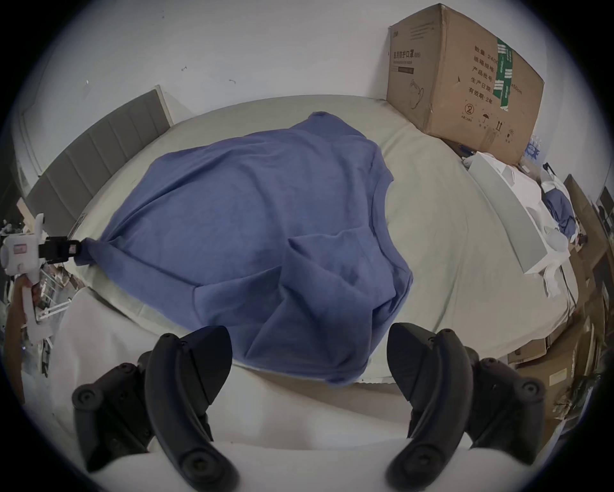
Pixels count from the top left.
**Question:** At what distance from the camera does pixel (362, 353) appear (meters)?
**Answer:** 0.114 m

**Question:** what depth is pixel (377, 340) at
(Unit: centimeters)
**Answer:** 13.0 cm

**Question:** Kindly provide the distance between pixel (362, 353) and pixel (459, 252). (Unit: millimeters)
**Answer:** 191 mm

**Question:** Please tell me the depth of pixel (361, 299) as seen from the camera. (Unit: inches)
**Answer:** 5.0 in

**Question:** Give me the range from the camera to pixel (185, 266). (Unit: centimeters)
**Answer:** 19.1 cm

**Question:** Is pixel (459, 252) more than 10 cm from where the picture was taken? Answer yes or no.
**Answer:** yes

